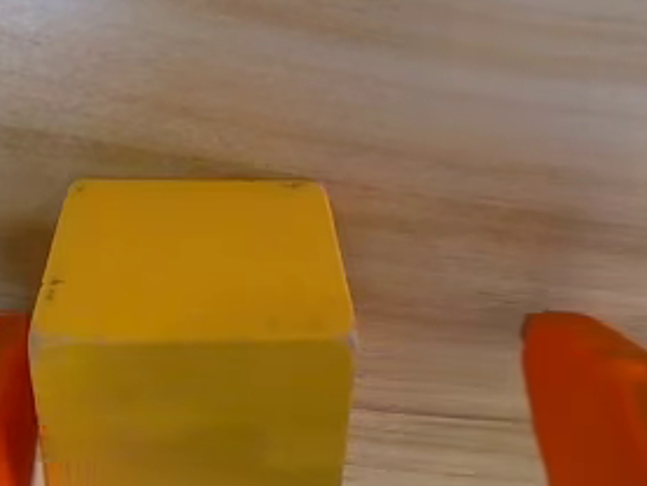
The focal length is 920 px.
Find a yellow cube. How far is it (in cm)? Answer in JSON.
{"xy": [197, 358], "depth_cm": 10.8}
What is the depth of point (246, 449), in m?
0.116
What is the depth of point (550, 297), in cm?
15.4
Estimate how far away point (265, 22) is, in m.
0.125
